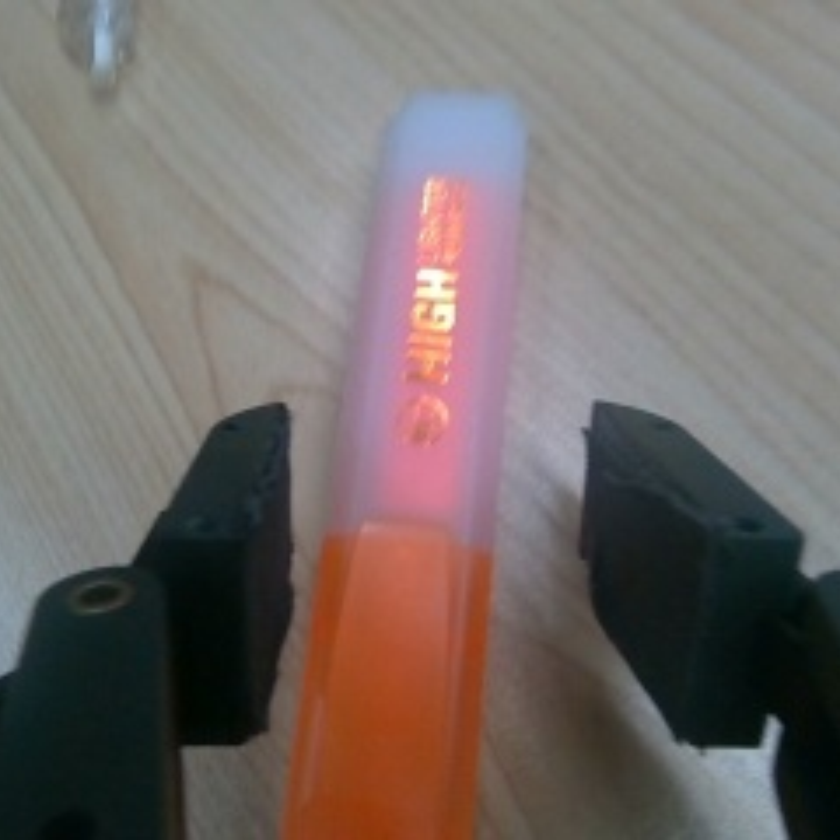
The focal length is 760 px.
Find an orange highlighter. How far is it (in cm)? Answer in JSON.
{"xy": [383, 782], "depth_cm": 9.1}
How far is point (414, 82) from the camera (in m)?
0.152
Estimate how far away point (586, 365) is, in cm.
12.5
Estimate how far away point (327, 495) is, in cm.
12.1
